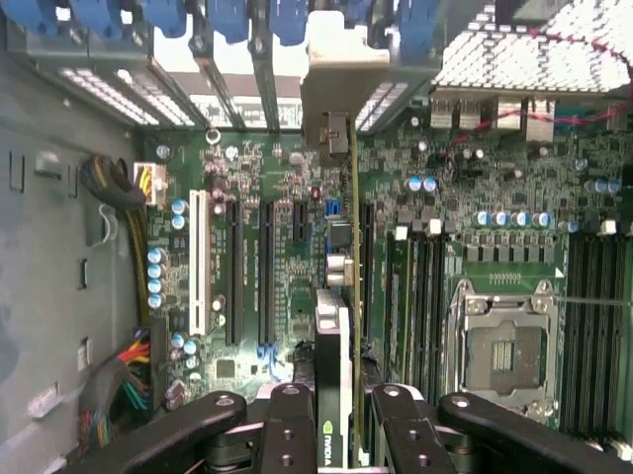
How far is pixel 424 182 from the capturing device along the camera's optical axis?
0.796 feet

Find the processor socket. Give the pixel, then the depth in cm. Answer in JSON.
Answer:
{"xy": [504, 355], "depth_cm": 25.8}

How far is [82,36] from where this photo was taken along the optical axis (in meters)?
0.13

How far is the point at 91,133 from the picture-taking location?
0.19 m

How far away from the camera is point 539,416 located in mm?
260

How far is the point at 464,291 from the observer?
0.26 meters

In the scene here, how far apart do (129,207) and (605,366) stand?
316 millimetres

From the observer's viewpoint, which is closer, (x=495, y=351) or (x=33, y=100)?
(x=33, y=100)

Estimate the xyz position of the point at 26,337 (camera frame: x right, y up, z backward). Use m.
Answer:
(-0.109, -0.036, -0.145)

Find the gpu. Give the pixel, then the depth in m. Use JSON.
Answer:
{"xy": [334, 342], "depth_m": 0.131}

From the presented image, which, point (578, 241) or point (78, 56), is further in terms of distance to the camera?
point (578, 241)

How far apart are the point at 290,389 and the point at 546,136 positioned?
210mm

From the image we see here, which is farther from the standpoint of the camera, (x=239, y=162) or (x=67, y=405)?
(x=239, y=162)

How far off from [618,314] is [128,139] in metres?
0.34

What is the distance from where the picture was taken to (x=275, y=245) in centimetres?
24.7

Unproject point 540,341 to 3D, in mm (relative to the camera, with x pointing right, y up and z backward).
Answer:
(151, -67, -259)

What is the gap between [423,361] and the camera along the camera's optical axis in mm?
254

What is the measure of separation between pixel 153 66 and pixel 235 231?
118 millimetres

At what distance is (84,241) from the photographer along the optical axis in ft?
0.61
